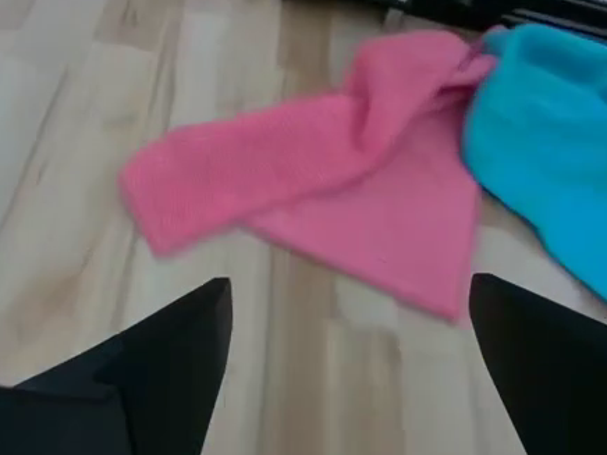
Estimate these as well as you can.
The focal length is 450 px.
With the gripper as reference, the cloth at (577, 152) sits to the right.
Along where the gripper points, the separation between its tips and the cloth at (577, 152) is 9.2 inches.
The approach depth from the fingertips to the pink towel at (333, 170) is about 7.9 inches.
